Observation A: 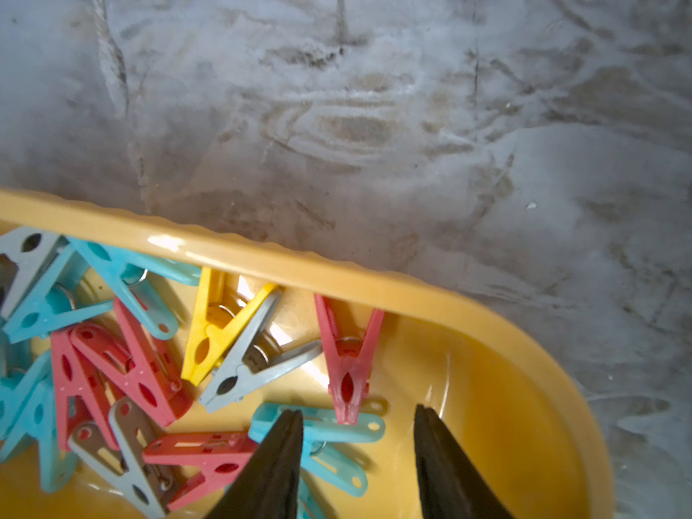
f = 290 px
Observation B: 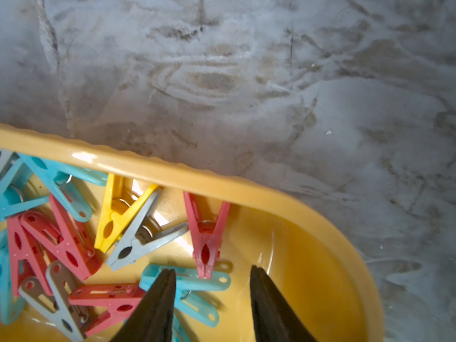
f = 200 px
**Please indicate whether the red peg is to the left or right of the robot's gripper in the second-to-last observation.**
Left.

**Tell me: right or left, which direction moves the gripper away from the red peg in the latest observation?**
Right.

